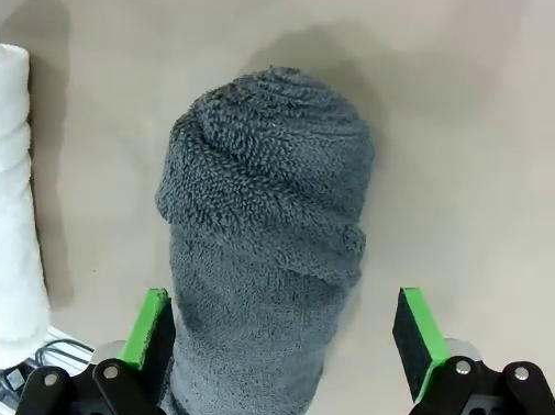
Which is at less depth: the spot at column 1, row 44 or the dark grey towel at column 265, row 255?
The dark grey towel at column 265, row 255.
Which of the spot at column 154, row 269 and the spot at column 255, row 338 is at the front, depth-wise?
The spot at column 255, row 338.
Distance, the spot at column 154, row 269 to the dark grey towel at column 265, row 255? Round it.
Approx. 12 cm.
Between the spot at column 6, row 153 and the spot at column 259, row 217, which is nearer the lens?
The spot at column 259, row 217.
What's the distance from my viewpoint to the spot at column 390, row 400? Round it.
Approx. 24 cm.
